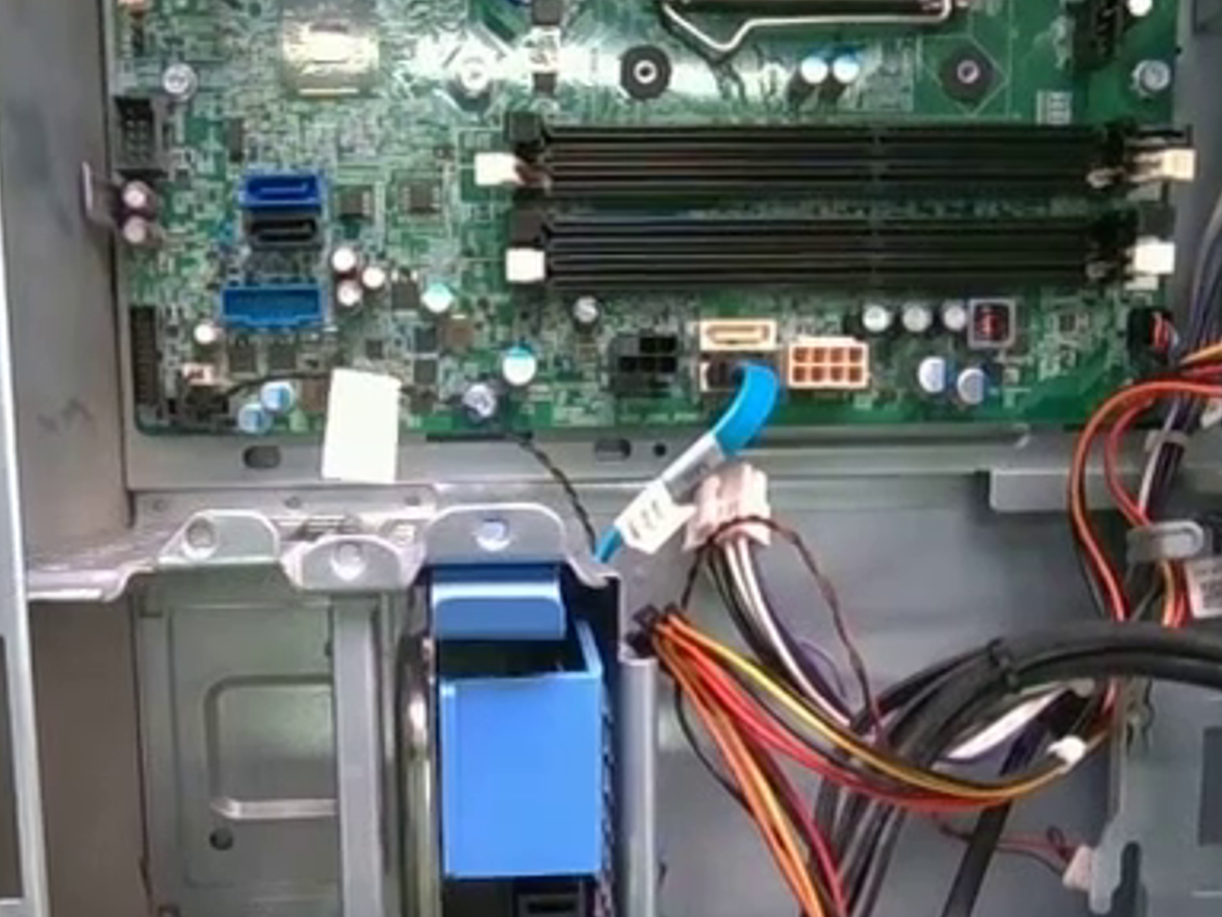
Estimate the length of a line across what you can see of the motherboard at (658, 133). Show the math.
Actual size ≈ 24.1 cm
Endpoints: (116, 133), (1175, 133)
Size in the image = 1175 - 116 = 1059 px
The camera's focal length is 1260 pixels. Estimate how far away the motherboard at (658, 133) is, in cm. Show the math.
Depth = focal length · actual size / size in the image = 1260 · 24.1 / 1059 = 28.7 cm
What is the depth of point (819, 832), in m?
0.276
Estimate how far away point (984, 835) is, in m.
0.322
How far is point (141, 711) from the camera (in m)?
0.319
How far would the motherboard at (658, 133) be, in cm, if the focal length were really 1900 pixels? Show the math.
Depth = focal length · actual size / size in the image = 1900 · 24.1 / 1059 = 43.2 cm
